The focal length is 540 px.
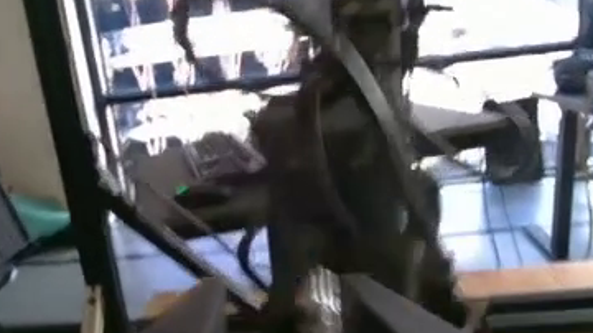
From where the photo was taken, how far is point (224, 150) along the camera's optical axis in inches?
50.10

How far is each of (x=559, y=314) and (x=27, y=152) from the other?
319.2cm

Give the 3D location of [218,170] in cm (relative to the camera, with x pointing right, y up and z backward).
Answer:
(-17.0, -1.0, -113.3)

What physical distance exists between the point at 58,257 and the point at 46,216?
11.88 inches

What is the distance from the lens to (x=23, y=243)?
302.3 centimetres

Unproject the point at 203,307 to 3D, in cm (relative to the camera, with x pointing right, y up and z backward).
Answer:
(-1.5, -2.3, -8.5)

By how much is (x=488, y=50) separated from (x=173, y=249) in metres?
3.324

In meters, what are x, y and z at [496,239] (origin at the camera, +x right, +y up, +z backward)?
(0.993, -0.374, -2.775)

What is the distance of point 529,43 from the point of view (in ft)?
11.514

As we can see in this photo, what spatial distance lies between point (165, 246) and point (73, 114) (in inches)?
7.06

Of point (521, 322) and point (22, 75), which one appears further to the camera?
point (22, 75)

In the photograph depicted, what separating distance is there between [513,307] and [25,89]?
3.089m

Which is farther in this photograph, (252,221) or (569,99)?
(569,99)

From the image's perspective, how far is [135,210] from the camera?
593mm

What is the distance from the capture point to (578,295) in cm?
69.2

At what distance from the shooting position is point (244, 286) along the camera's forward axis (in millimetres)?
645

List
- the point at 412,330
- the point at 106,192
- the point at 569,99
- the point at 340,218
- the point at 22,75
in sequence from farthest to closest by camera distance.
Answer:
the point at 22,75 > the point at 569,99 > the point at 106,192 > the point at 340,218 > the point at 412,330

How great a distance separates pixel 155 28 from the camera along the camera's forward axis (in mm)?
3376

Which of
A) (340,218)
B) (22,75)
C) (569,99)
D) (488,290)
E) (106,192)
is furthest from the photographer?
(22,75)

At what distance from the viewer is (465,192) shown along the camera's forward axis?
3.478 metres

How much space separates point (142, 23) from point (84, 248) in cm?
303.7

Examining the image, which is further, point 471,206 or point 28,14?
point 471,206

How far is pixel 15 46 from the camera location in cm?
298.3
